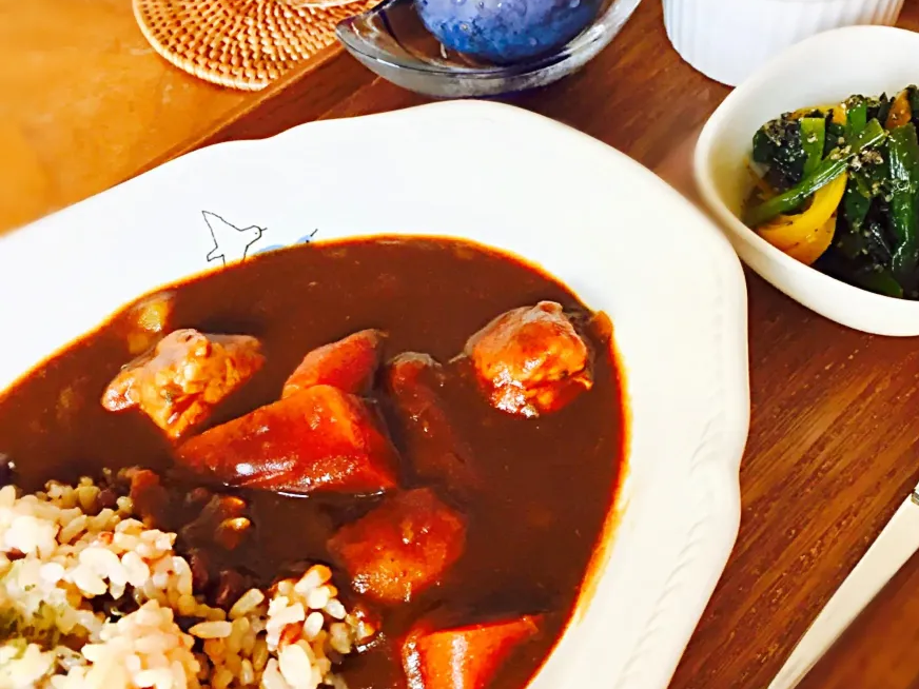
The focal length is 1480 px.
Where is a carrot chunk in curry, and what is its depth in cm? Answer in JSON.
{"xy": [299, 447], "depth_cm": 33.2}
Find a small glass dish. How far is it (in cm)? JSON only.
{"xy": [486, 78], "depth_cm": 38.6}
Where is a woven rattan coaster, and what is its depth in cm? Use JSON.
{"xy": [222, 11], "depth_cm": 44.2}
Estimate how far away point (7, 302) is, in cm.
35.5
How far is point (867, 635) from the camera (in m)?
0.316
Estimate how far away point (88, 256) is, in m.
0.362
